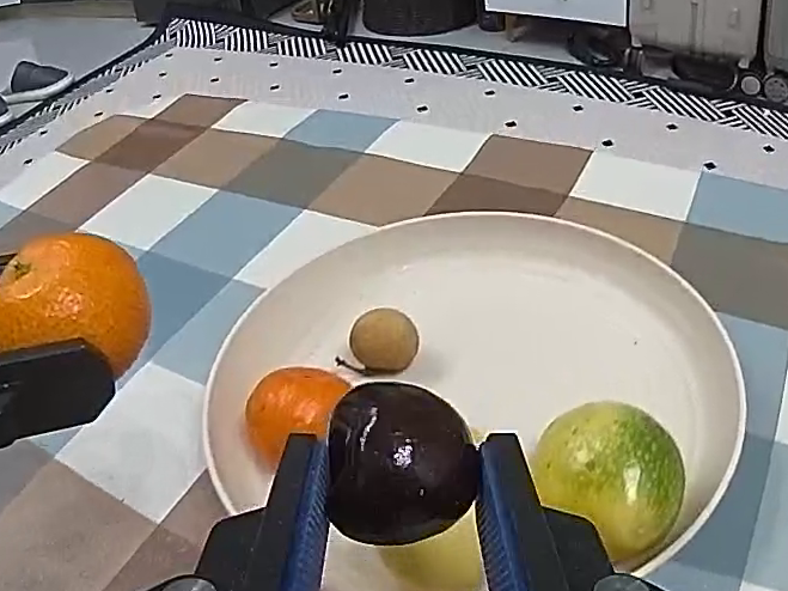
**Question:** Does a leftward nudge carry the cream plate near (541, 317) toward the centre or away from the centre of the image?
[1] toward the centre
[2] away from the centre
**Answer:** [1]

**Question:** Tapping the cream plate near (541, 317) on its left edge sends it which way, away from the centre or toward the centre of the image?
[1] away from the centre
[2] toward the centre
**Answer:** [1]

